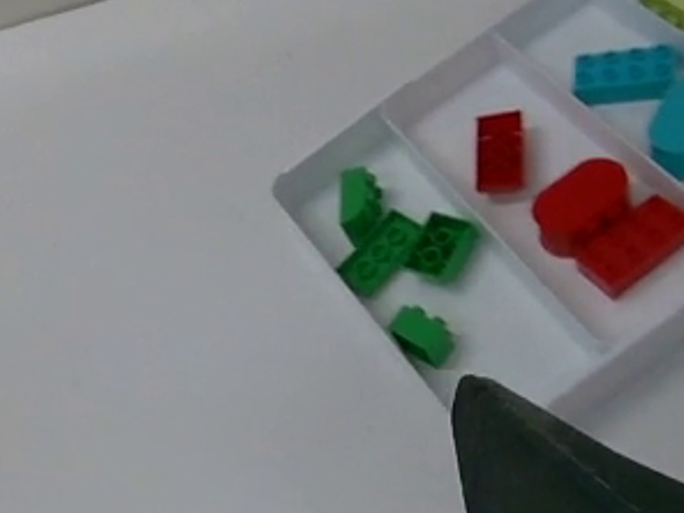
Is the separation between point (172,412) and the camera under 1 metre? Yes or no?

yes

Depth-wise, which is further back, point (91,26) or point (491,12)? Reply in plain English.

Between point (491,12) and point (91,26), the one that lies farther from the camera is point (91,26).

Point (169,10) and point (389,250): which is further from the camera? Reply in plain English.

Given point (169,10) and point (389,250), the farther one from the lens is point (169,10).

